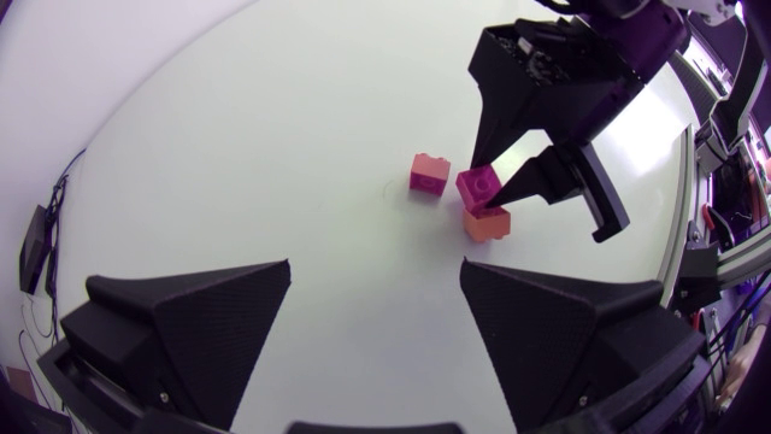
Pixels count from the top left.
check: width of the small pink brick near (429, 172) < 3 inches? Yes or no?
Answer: Yes
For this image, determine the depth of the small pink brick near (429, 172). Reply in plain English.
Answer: 8.8 inches from the camera.
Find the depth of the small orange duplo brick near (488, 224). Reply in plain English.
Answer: I'd say 7.9 inches.
